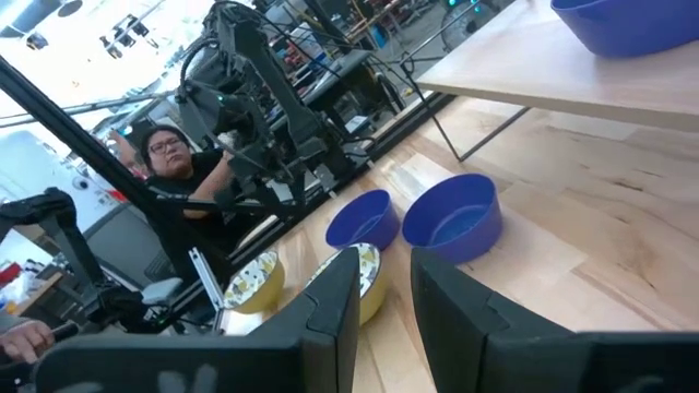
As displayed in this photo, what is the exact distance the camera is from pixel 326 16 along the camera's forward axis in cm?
161.3

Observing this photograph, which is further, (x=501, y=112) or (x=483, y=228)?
(x=501, y=112)

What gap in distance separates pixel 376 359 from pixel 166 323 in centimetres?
69.8

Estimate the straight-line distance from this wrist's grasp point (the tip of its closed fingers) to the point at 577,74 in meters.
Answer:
0.229

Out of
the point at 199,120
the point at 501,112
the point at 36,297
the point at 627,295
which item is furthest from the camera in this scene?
the point at 36,297

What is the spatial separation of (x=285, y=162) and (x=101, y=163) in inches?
16.47

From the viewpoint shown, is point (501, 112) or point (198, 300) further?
point (198, 300)

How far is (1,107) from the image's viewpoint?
340.2cm

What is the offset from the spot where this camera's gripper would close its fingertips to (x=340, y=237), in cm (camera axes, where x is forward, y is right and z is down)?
(46.6, -2.7, 4.3)

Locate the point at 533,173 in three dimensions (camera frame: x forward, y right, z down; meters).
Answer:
(0.437, 0.227, -0.033)

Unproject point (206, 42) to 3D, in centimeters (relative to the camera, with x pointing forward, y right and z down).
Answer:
(58.3, -23.8, -26.1)

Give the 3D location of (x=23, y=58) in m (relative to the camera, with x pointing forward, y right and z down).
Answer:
(3.604, -3.363, -1.449)

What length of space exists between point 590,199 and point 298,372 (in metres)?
0.403

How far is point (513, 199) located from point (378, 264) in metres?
0.184

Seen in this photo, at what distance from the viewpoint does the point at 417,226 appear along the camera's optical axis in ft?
1.502

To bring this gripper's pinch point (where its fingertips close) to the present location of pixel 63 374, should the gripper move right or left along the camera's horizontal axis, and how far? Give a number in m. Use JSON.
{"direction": "left", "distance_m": 0.040}

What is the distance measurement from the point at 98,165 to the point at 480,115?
0.744 m

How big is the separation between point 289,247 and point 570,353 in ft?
2.398

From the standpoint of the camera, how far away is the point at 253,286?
63.7cm

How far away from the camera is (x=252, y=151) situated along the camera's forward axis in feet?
1.711

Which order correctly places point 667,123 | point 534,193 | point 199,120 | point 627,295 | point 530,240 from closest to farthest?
point 667,123 < point 627,295 < point 530,240 < point 534,193 < point 199,120

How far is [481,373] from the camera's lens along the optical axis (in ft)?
0.199

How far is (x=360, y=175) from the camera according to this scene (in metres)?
0.804

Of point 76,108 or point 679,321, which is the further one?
point 76,108

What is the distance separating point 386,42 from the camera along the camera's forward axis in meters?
4.632

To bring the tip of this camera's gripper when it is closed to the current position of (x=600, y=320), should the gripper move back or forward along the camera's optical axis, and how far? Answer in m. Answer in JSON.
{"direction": "forward", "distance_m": 0.155}

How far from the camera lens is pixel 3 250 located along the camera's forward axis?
3213mm
